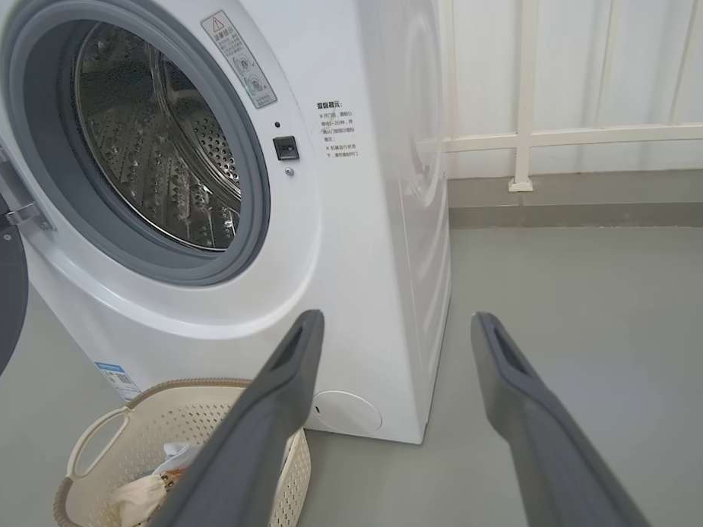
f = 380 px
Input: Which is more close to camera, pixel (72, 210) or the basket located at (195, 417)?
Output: pixel (72, 210)
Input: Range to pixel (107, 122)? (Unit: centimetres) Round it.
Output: approx. 52 cm
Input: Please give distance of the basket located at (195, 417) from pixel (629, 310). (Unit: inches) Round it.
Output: approx. 31 in
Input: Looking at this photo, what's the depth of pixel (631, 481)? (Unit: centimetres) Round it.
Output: approx. 43 cm
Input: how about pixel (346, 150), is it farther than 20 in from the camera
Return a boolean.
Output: false
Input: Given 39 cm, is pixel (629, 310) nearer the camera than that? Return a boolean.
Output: false
